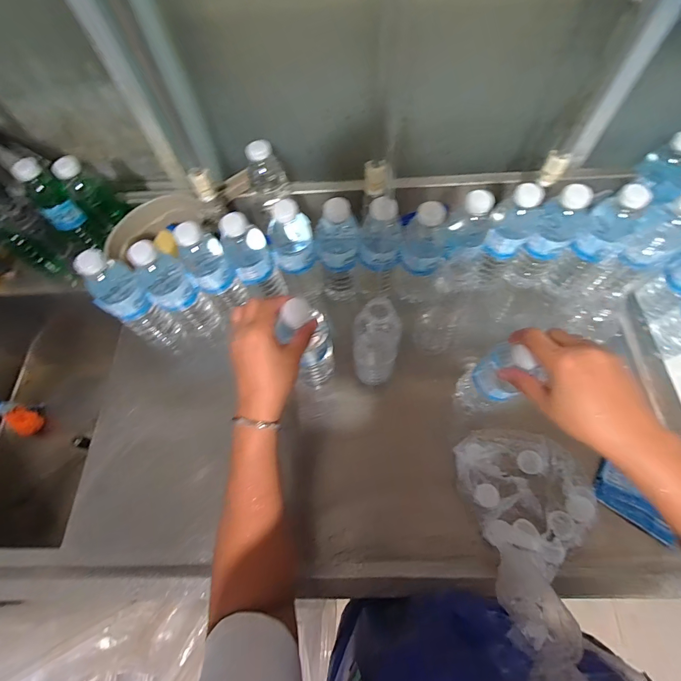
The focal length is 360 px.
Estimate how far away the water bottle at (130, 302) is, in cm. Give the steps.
Edge pixels: (79, 254), (180, 354)
Real size ≈ 21.8 cm
Apparent size = √((180 − 79)² + (354 − 254)²) = 142 px
Distance = focal length × real size / apparent size = 360 × 21.8 / 142 = 55.3 cm
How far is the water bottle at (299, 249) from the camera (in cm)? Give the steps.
Edge pixels: (291, 198), (313, 307)
Real size ≈ 16.8 cm
Apparent size = √((313 − 291)² + (307 − 198)²) = 111 px
Distance = focal length × real size / apparent size = 360 × 16.8 / 111 = 54.5 cm
